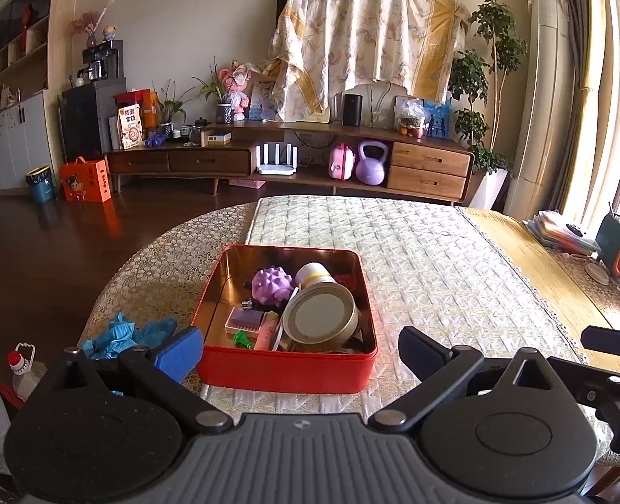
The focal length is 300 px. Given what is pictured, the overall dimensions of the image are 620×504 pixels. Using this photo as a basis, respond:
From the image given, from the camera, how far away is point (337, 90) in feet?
5.521

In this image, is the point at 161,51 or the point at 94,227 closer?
the point at 94,227

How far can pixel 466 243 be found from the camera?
58.3 centimetres

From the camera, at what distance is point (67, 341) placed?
844 millimetres

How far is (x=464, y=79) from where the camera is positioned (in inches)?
57.01

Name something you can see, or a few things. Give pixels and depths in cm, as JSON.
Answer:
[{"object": "white jar", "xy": [315, 272], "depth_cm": 38.2}, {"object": "red tin", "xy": [284, 375], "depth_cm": 27.1}, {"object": "purple spiky ball", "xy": [271, 285], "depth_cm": 36.1}, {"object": "small lilac box", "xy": [246, 320], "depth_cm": 34.3}, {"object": "quilted table cover", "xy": [426, 261], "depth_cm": 51.6}, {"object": "gold-rimmed can", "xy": [321, 316], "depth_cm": 30.1}]

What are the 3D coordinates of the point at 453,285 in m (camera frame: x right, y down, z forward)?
(0.235, 0.055, 0.457)

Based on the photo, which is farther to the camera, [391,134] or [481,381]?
[391,134]

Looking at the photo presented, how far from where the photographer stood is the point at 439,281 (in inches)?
18.46

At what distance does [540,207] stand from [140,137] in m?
2.844

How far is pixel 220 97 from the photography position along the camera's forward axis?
1.707 metres

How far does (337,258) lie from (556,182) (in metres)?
1.884

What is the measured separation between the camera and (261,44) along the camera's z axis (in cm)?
164.1

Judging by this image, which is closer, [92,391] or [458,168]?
[92,391]

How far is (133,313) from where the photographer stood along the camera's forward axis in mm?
367

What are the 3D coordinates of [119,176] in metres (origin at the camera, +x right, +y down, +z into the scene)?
(-1.426, -0.577, 1.918)

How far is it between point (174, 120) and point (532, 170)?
252.3cm

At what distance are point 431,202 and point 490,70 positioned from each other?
3.238 ft
